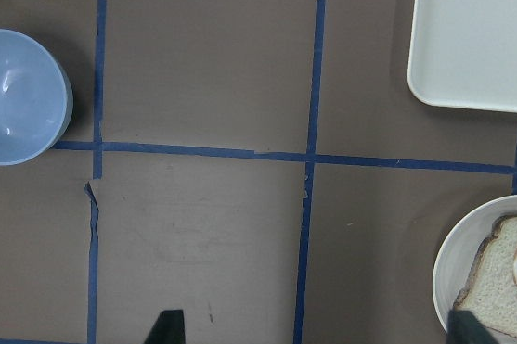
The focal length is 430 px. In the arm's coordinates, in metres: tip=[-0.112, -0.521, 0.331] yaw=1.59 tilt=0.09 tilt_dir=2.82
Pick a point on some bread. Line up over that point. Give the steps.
Bread: at (492, 295)
Where the gripper would land: (284, 208)
Offset right in the image ≈ 0.233 m
Offset up in the image ≈ -0.103 m
Image right, in the arm's axes = (cos(yaw), sin(yaw)) = (cos(1.59), sin(1.59)) = (-0.019, 1.000)
Image up, in the arm's axes = (-sin(yaw), cos(yaw)) = (-1.000, -0.019)
Move = offset right × image right + offset up × image up = 0.233 × (-0.019, 1.000) + (-0.103) × (-1.000, -0.019) = (0.099, 0.235) m
New position = tip + move = (-0.112, -0.521) + (0.099, 0.235) = (-0.013, -0.286) m
Distance to move = √(0.099² + 0.235²) = 0.255 m
Lined up before the move (within 0.02 m)? 0.255 ≥ 0.02, so no
